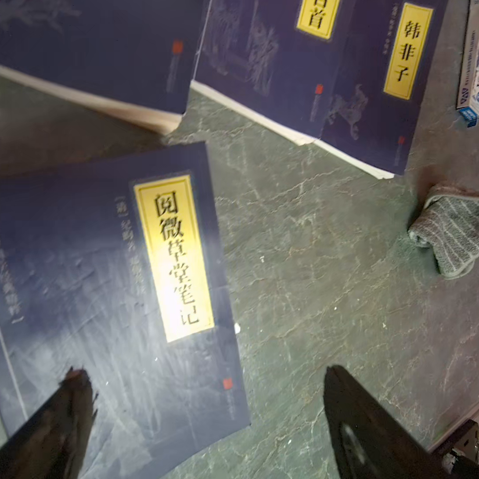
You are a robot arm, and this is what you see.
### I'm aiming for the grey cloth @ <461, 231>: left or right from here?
Relative to the end effector, the grey cloth @ <461, 231> falls on the right.

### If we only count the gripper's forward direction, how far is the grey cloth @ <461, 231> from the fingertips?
The approach depth from the fingertips to the grey cloth @ <461, 231> is about 25.1 centimeters.

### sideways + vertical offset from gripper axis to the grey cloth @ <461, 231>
Aligning the claw with the grey cloth @ <461, 231> in gripper coordinates takes 30.9 centimeters to the right and 9.2 centimeters down.

